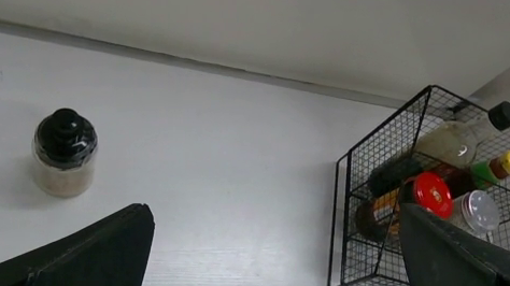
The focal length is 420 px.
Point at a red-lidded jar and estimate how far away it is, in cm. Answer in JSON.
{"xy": [425, 189], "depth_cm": 54.4}
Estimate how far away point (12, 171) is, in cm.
49.1
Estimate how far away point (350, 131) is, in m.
0.77
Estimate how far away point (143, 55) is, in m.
0.64
